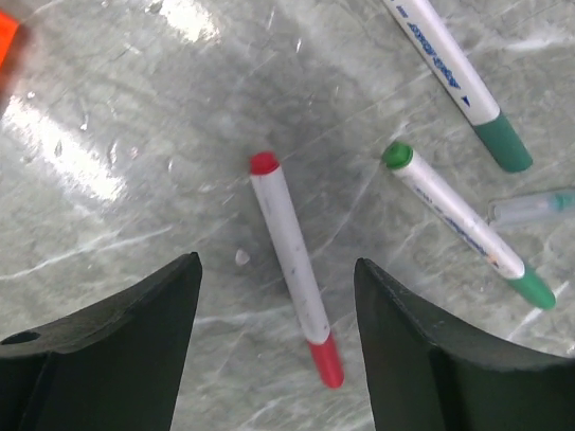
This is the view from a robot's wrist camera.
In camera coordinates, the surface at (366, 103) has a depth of 17.2 centimeters.
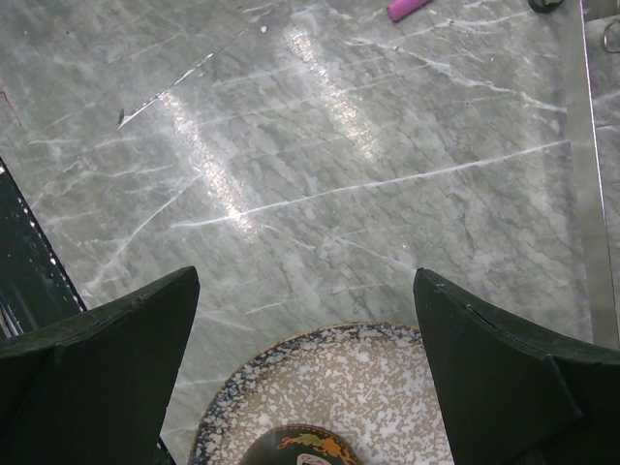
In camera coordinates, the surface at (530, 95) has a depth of 27.0 centimeters.
